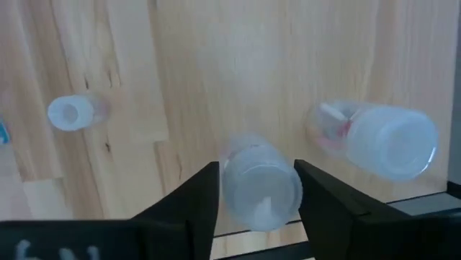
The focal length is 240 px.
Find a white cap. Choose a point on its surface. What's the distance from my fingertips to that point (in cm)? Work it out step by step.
Where the fingertips would meet: pixel (255, 171), depth ≈ 10.9 cm
White cap: pixel (70, 108), depth ≈ 21.3 cm
Ahead = object depth - fingertip depth = 21.3 - 10.9 = 10.4 cm
Right of the fingertips ≈ -15.9 cm
Down from the fingertips ≈ -3.9 cm
Distance = sqrt(ahead^2 + right^2 + down^2) = sqrt(10.4^2 + (-15.9)^2 + (-3.9)^2) = 19.4 cm
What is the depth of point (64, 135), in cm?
27.3
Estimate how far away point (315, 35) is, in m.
0.146
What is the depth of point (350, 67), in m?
0.153
